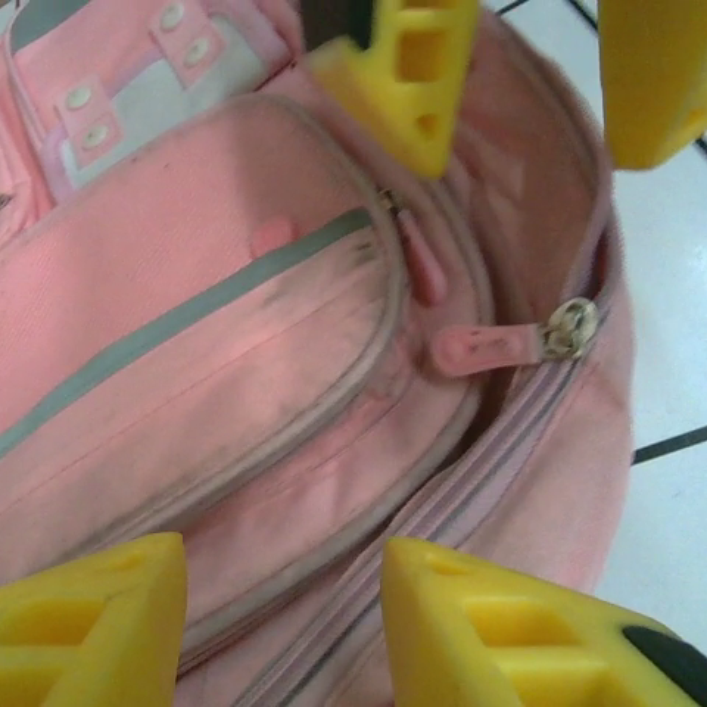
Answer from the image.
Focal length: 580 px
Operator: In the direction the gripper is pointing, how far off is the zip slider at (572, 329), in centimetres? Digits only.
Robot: 5
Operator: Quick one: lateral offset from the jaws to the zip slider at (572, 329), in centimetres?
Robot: 7 right
